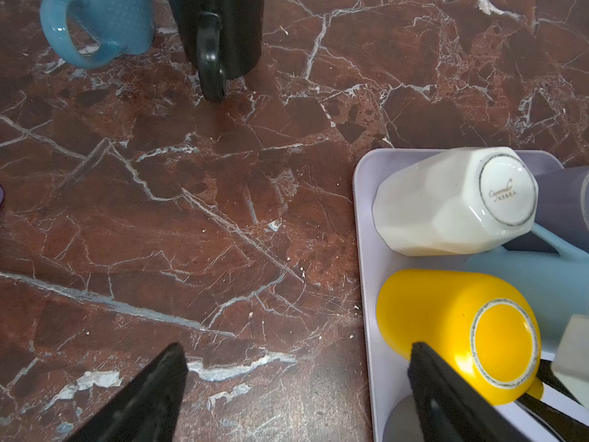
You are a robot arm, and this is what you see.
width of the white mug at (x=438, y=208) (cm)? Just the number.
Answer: 7
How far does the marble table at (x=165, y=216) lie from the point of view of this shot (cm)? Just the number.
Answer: 25
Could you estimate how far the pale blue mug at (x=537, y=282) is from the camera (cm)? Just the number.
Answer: 22
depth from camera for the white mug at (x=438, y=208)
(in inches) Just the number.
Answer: 8
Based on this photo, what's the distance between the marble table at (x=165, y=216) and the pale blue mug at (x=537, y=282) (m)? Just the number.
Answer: 0.32
